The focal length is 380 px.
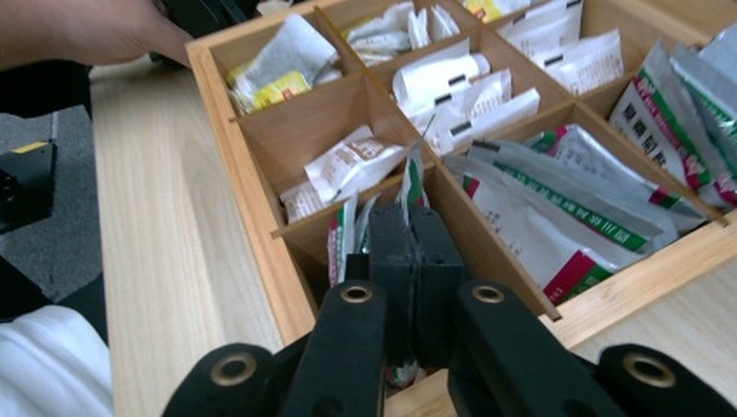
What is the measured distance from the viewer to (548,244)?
0.139 metres

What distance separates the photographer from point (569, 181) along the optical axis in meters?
0.135

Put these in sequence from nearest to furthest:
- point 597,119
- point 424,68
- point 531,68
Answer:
point 597,119, point 531,68, point 424,68

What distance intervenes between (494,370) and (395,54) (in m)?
0.209

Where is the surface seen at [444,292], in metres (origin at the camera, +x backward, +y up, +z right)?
(-0.078, -0.017, 0.016)

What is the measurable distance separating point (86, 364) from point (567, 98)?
31.9 cm

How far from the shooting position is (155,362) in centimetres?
19.3

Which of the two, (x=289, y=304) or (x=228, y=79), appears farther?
(x=228, y=79)

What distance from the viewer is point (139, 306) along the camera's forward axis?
21.1 cm

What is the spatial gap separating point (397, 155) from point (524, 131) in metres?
0.055

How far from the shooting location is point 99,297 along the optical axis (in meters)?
0.293

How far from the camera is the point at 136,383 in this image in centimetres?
18.9

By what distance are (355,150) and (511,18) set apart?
11.3cm

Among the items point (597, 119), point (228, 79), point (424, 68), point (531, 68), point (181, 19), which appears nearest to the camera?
point (597, 119)

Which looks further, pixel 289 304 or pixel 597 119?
pixel 597 119

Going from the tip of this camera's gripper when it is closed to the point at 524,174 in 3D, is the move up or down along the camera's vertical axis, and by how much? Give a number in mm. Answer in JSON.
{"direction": "up", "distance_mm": 19}

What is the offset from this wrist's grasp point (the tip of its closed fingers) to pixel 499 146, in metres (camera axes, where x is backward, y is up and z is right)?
(-0.028, 0.029, 0.040)

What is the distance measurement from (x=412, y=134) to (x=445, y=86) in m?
0.052

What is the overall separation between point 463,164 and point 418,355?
0.089m

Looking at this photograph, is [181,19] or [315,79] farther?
[181,19]

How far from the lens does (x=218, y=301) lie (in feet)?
0.685

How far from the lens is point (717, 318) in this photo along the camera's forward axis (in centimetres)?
18.0

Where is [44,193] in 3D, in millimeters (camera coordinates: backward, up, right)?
(-1045, 40, -902)

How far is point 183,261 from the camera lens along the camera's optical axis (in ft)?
0.737

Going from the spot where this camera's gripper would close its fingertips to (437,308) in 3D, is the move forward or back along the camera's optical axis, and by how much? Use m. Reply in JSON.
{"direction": "back", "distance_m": 0.034}

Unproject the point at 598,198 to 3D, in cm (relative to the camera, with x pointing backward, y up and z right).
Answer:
(-13.2, 0.3, 8.1)

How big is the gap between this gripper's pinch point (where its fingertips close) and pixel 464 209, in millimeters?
40
